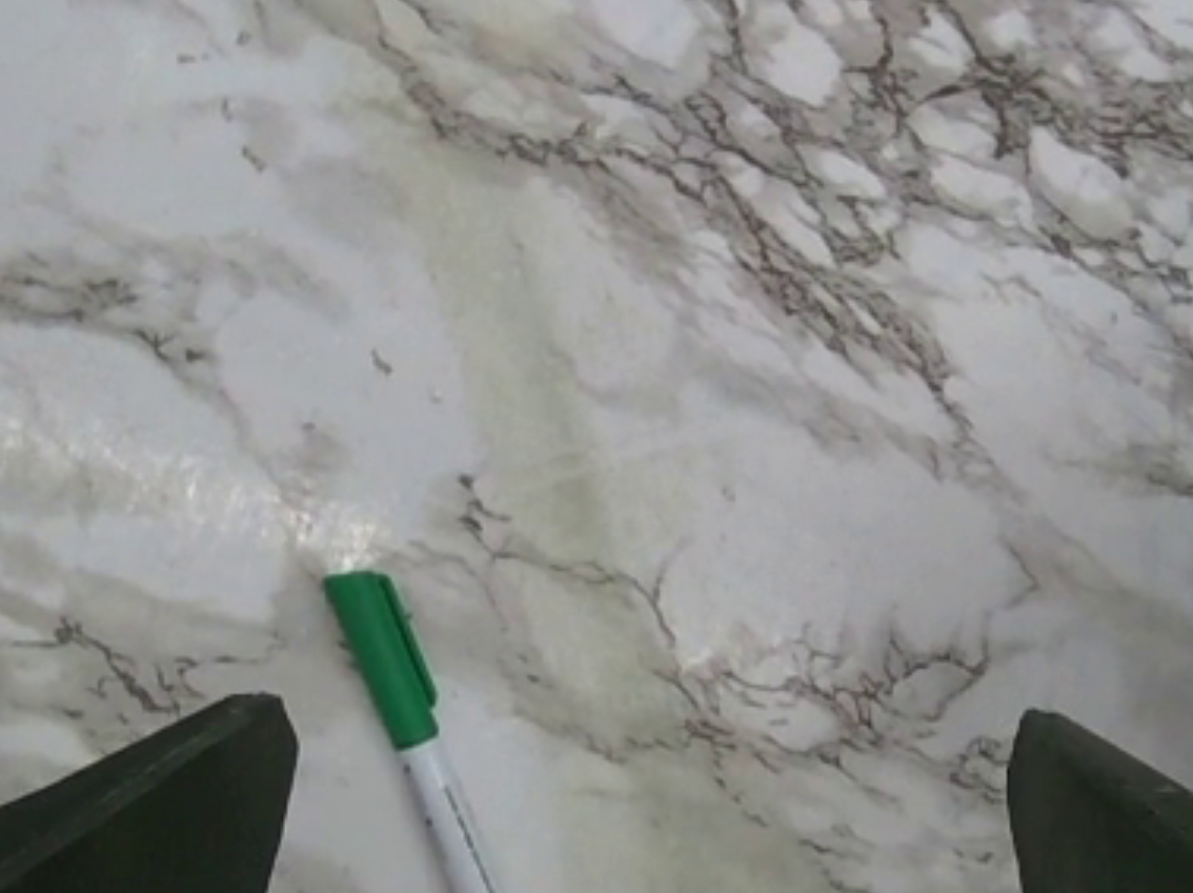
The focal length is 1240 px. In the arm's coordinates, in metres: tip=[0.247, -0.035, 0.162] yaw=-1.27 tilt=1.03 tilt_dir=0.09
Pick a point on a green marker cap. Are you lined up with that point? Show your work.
Green marker cap: pixel (367, 604)
Where the gripper would land if lowered straight down: (449, 739)
Offset right in the picture ≈ -0.020 m
Offset up in the picture ≈ 0.030 m
Picture right, in the arm's axes = (cos(yaw), sin(yaw)) = (cos(-1.27), sin(-1.27)) = (0.296, -0.955)
Picture up, in the arm's axes = (-sin(yaw), cos(yaw)) = (0.955, 0.296)
Move = offset right · picture right + offset up · picture up = -0.020 · (0.296, -0.955) + 0.030 · (0.955, 0.296) = (0.023, 0.028) m
Goal = tip + move = (0.247, -0.035) + (0.023, 0.028) = (0.270, -0.007) m
Distance to move = √(0.023² + 0.028²) = 0.036 m
Lined up (within 0.02 m)? 0.036 ≥ 0.02, so no
